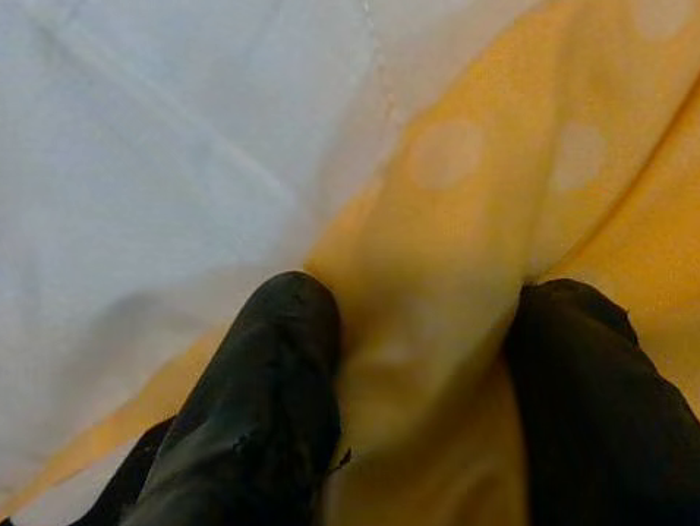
* **dist the surface at (x=324, y=512) to the surface at (x=470, y=47):** 3 inches.
* **depth at the surface at (x=106, y=224):** 4 inches.
* **the surface at (x=324, y=512) depth value:** 3 inches.
